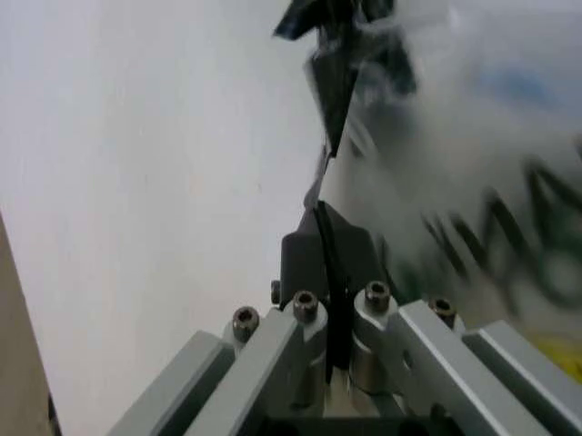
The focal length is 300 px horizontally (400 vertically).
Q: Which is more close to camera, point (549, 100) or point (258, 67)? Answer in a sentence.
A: Point (549, 100) is closer.
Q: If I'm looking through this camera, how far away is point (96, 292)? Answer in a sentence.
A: Point (96, 292) sits about 46.7 cm away.
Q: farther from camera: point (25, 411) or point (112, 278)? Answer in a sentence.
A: Point (25, 411) is the more distant one.
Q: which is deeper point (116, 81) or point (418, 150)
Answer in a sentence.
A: Point (116, 81) is deeper.
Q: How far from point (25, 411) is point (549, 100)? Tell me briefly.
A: Estimated: 210.6 cm.
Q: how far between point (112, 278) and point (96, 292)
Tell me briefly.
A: approx 5.6 cm
